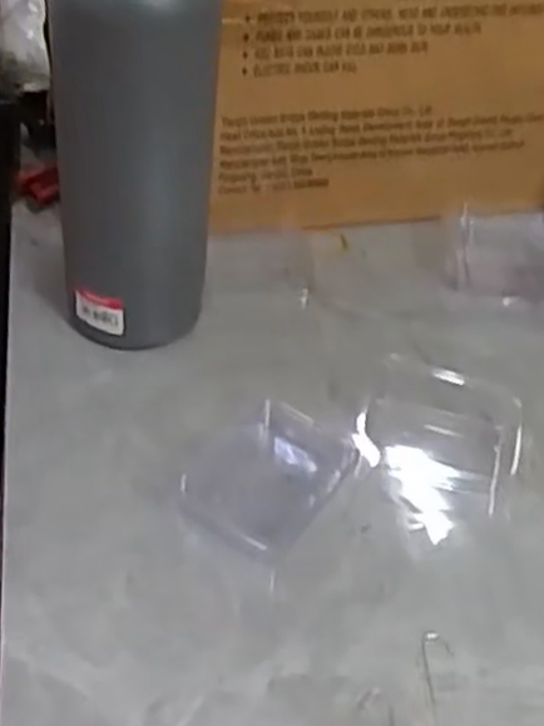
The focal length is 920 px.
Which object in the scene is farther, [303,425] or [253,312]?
[253,312]

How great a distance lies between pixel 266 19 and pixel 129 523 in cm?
29.5

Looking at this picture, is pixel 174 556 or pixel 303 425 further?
pixel 303 425

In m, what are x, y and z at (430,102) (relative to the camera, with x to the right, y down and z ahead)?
(0.104, -0.171, 0.600)

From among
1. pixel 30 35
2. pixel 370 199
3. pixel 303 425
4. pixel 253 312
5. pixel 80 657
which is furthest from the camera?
pixel 30 35

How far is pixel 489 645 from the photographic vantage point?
0.428 meters

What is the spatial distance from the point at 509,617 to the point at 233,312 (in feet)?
0.796

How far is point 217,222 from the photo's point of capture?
629mm

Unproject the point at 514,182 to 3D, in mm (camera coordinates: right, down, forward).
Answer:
(174, -130, 660)

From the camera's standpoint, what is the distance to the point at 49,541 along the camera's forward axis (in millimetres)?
444

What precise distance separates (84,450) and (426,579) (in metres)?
0.184

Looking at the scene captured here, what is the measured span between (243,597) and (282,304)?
0.699 ft

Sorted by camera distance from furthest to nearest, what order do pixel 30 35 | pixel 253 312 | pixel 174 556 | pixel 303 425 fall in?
pixel 30 35, pixel 253 312, pixel 303 425, pixel 174 556

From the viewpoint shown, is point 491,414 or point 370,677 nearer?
point 370,677

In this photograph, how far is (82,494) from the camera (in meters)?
0.462

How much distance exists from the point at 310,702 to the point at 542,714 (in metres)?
0.100

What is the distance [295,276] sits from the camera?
60.4 centimetres

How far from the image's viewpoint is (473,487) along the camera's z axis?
0.491 meters

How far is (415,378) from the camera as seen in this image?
55.1 centimetres

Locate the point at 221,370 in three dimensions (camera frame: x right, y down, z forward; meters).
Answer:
(-0.030, 0.004, 0.540)

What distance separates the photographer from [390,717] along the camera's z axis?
398 millimetres

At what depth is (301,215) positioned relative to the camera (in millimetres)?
637

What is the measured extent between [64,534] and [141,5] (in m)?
0.249
